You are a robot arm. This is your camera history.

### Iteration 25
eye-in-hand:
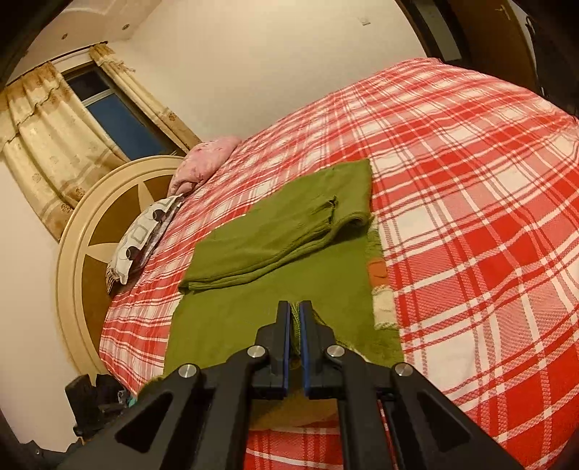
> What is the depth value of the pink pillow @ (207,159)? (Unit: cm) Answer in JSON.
{"answer_cm": 124.8}
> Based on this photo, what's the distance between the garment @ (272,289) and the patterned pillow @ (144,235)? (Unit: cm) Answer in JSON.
{"answer_cm": 92.8}
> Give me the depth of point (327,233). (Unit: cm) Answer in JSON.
{"answer_cm": 28.4}

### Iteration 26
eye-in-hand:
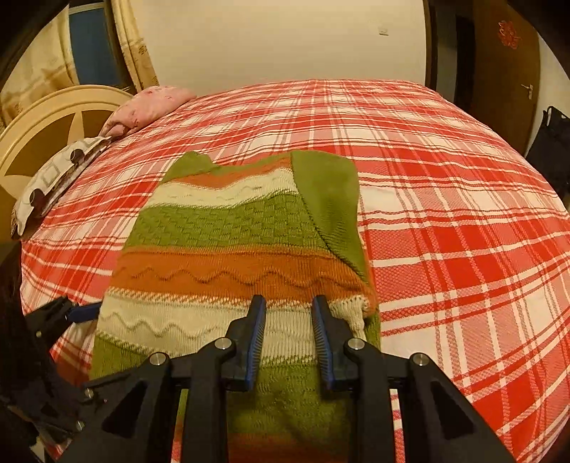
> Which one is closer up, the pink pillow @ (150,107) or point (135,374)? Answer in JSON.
{"answer": "point (135,374)"}
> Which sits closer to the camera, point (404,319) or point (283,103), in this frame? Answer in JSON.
{"answer": "point (404,319)"}
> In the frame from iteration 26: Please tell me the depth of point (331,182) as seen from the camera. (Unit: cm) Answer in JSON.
{"answer_cm": 17.0}
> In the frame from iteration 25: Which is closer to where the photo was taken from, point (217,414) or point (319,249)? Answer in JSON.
{"answer": "point (217,414)"}
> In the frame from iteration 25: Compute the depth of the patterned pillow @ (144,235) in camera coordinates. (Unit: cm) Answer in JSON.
{"answer_cm": 90.9}
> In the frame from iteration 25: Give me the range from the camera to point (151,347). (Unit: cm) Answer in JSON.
{"answer_cm": 40.3}
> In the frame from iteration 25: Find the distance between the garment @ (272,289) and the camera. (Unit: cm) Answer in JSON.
{"answer_cm": 29.6}
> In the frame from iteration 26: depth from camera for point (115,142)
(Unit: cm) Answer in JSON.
{"answer_cm": 71.7}
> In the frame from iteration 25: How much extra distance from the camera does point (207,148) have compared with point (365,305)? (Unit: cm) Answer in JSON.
{"answer_cm": 118.1}
